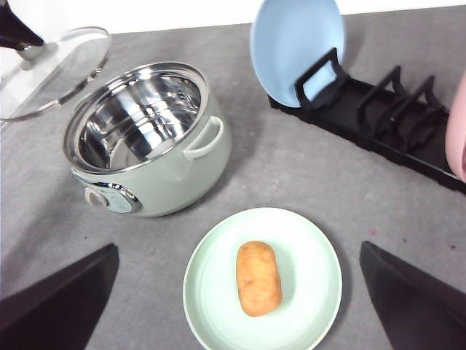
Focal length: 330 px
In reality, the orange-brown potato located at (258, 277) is 2.0 inches wide.
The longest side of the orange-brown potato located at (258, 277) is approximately 3.4 inches.
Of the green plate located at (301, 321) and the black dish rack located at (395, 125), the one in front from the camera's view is the green plate.
